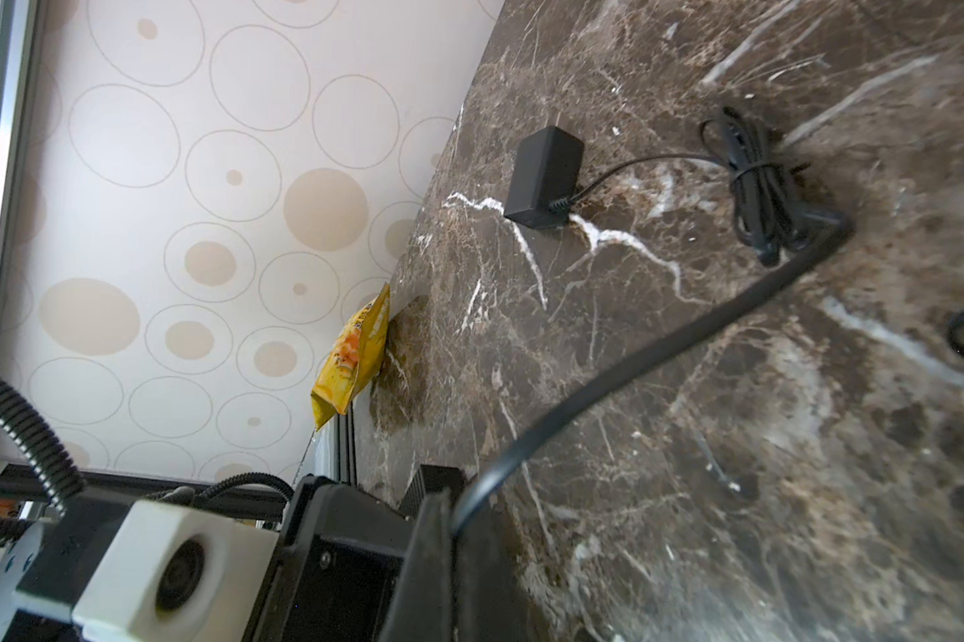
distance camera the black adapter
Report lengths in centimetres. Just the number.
23.8

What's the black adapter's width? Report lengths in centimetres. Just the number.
3.6

